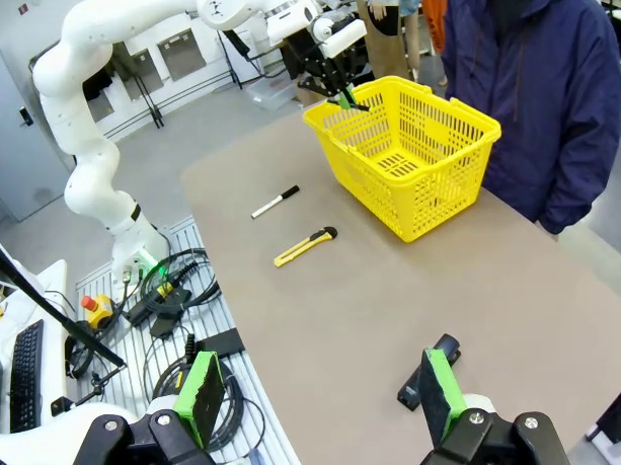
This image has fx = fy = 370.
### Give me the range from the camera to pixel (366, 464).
44.7 cm

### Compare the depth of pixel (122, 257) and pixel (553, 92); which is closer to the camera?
Pixel (553, 92)

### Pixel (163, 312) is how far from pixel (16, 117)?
338.5 cm

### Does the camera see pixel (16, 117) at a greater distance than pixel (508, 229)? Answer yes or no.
Yes

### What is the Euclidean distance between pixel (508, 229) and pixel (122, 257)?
91.9 cm

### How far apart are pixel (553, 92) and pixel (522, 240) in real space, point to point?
26.9 cm

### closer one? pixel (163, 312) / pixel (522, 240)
Pixel (522, 240)

